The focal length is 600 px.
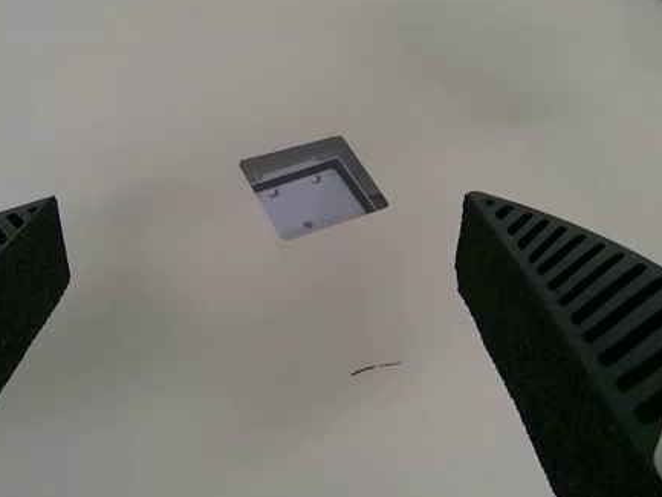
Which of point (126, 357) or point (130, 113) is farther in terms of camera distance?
point (130, 113)

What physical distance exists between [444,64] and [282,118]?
0.125 m

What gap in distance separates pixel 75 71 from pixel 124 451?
201mm

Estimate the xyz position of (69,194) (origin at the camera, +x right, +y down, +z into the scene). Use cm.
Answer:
(-11.9, -2.4, 26.3)

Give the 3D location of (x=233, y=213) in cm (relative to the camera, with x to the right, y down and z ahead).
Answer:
(-4.6, -1.7, 27.9)

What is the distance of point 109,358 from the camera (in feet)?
0.750

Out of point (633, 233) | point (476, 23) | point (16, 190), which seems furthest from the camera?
point (476, 23)

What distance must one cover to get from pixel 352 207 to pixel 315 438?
0.115 m

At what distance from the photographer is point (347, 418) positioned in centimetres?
23.9

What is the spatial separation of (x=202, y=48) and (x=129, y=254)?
14.6cm

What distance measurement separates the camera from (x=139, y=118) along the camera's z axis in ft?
0.974

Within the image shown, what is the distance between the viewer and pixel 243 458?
0.727 ft

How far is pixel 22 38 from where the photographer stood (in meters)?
0.308

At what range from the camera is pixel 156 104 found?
0.305 meters

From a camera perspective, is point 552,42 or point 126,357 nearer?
point 126,357

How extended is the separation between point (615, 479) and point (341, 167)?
0.247 meters

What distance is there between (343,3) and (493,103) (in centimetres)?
12.1

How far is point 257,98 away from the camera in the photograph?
325 mm

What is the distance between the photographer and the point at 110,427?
216 millimetres

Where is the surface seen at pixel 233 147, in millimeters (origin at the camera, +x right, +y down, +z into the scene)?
(-50, -52, 301)

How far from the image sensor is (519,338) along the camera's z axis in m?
0.104

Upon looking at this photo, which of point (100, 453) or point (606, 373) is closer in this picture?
point (606, 373)

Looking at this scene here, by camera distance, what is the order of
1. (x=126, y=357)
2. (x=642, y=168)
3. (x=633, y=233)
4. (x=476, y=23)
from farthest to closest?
1. (x=476, y=23)
2. (x=642, y=168)
3. (x=633, y=233)
4. (x=126, y=357)
